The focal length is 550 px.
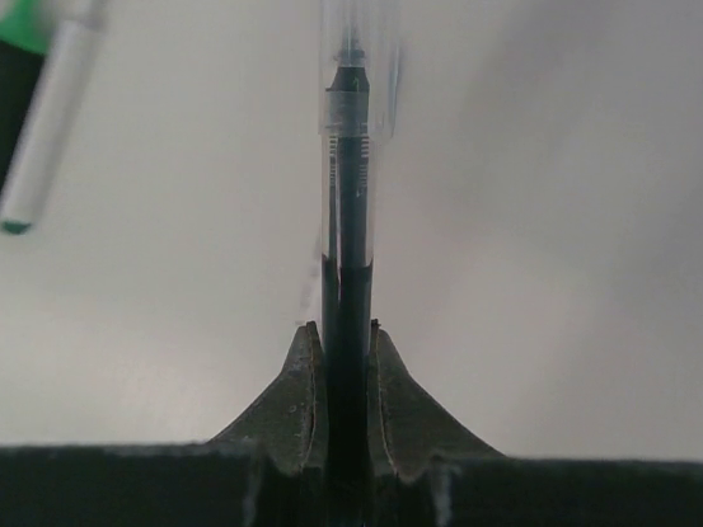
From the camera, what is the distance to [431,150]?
0.222 metres

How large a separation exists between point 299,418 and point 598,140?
18.3 cm

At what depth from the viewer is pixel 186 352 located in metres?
0.240

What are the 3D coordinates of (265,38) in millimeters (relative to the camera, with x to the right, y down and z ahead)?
(-35, -91, 222)

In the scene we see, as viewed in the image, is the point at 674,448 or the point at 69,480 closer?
the point at 69,480

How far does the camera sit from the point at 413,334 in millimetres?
231

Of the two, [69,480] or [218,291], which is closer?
[69,480]

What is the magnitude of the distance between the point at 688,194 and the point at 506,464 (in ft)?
0.733

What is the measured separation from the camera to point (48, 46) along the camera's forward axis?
0.734ft

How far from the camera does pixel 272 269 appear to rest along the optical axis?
23.3 cm

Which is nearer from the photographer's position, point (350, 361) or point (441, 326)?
point (350, 361)

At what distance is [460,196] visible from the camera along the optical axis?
223 mm

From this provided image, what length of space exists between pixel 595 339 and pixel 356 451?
167 millimetres

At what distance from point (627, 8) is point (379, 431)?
0.206 metres

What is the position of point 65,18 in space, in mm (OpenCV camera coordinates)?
(-117, -100, 225)

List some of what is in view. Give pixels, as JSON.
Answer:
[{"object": "clear-barrelled pen", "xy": [346, 198]}]

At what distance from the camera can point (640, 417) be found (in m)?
0.227

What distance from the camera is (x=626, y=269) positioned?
221 millimetres
